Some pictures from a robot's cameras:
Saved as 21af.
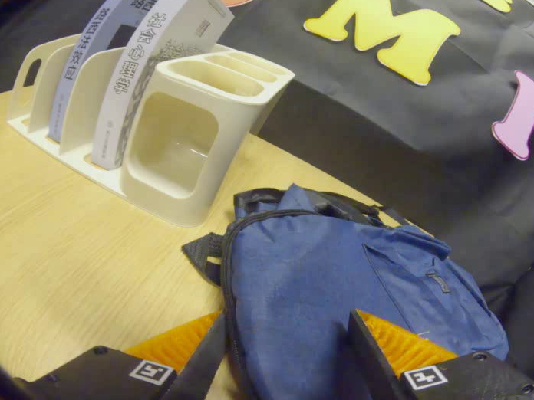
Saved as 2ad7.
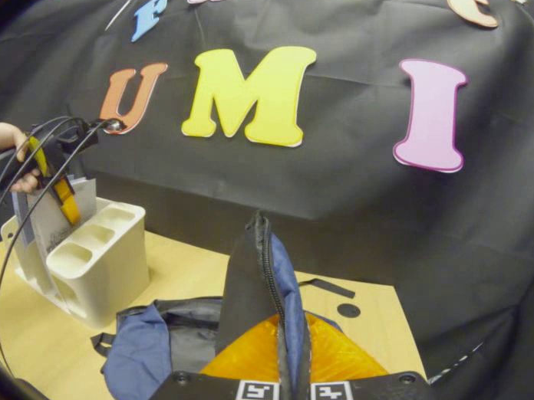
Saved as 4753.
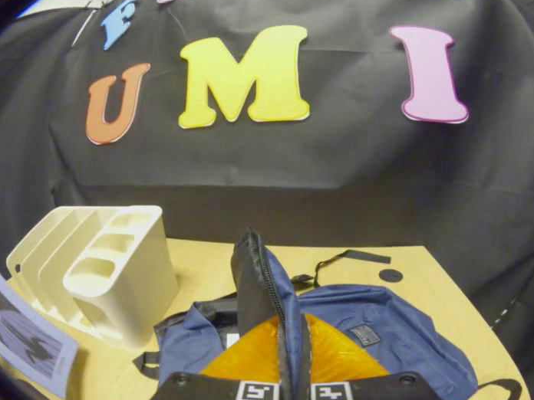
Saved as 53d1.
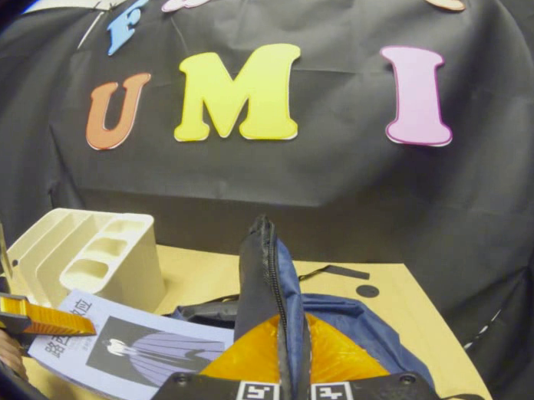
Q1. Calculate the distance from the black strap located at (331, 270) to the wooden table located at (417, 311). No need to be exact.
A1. I get 0.26 m.

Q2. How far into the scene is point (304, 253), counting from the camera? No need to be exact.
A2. I'd estimate 0.66 m.

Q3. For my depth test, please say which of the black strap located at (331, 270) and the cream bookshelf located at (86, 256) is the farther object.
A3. It's the black strap.

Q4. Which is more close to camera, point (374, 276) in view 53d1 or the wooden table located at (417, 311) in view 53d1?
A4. Should be the wooden table located at (417, 311) in view 53d1.

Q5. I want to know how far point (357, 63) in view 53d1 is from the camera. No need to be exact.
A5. The camera is 0.51 m from point (357, 63) in view 53d1.

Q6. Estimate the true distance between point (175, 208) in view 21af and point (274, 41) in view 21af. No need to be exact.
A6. That's roughly 0.58 m.

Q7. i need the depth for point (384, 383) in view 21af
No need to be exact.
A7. The camera is 0.06 m from point (384, 383) in view 21af.

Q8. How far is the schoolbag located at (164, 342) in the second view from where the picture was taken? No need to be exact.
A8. The depth is 0.32 m.

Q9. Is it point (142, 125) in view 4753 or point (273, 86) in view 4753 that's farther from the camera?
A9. Point (142, 125) in view 4753 is further.

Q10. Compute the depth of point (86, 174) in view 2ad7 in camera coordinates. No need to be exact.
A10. That's 0.87 m.

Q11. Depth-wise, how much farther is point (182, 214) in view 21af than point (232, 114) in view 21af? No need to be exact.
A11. 0.06 m.

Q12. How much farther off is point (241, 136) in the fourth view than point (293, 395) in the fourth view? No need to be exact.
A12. Point (241, 136) in the fourth view sits 0.56 m further back.

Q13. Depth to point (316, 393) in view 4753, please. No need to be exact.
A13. Roughly 0.05 m from the viewpoint.

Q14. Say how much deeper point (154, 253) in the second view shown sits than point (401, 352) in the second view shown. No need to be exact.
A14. 0.34 m, approximately.

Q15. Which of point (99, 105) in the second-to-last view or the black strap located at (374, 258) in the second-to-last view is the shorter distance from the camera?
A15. The black strap located at (374, 258) in the second-to-last view is the nearer one.

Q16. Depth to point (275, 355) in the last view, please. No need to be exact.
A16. It's about 0.09 m away.

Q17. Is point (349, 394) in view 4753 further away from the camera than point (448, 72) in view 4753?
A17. no

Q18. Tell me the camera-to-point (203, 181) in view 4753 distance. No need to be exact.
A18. Approximately 0.66 m.

